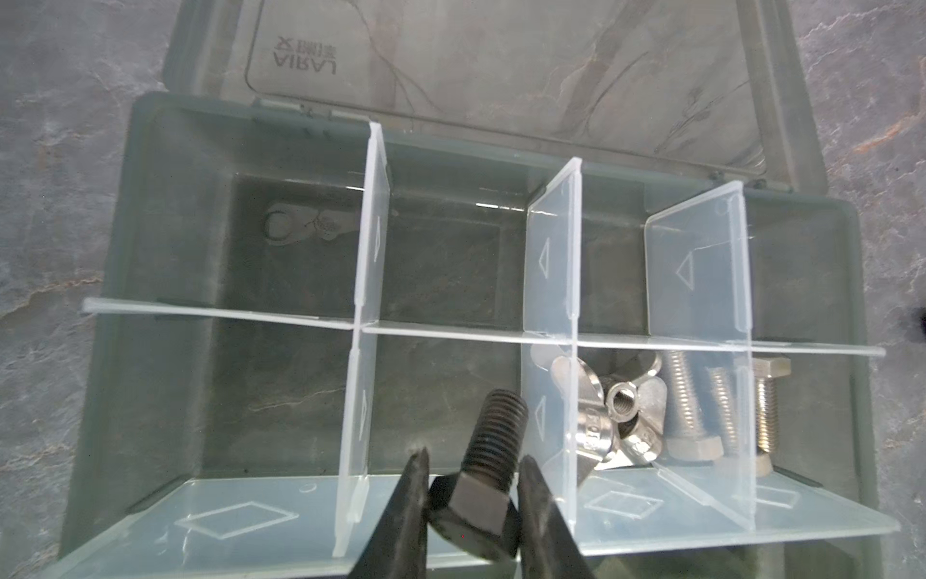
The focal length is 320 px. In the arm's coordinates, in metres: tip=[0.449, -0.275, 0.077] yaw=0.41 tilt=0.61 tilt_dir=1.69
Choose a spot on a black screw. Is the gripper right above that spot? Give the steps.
Black screw: at (488, 451)
Where the gripper would land: (470, 472)
Error right in the picture ≈ 0.004 m
Error up in the picture ≈ 0.007 m
Picture right, in the arm's axes = (cos(yaw), sin(yaw)) = (cos(0.41), sin(0.41)) = (0.917, 0.399)
Picture up, in the arm's axes = (-sin(yaw), cos(yaw)) = (-0.399, 0.917)
Move = error right × picture right + error up × picture up = 0.004 × (0.917, 0.399) + 0.007 × (-0.399, 0.917) = (0.001, 0.008) m
New position = tip + move = (0.449, -0.275) + (0.001, 0.008) = (0.450, -0.267) m
Distance to move = √(0.001² + 0.008²) = 0.008 m
Lined up (within 0.02 m)? 0.008 < 0.02, so yes
